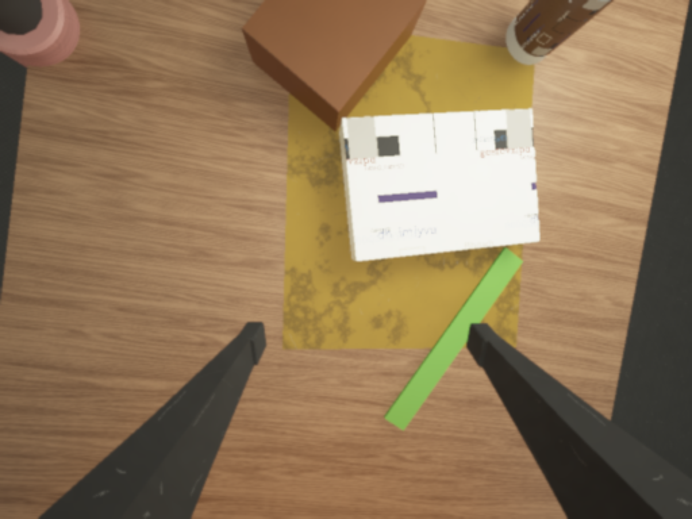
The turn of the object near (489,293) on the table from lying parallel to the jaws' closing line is 54°.
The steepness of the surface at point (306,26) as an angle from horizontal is 0°.
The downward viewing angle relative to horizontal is 83°.
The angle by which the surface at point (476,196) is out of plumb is 90°.
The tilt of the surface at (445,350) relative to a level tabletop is 0°.
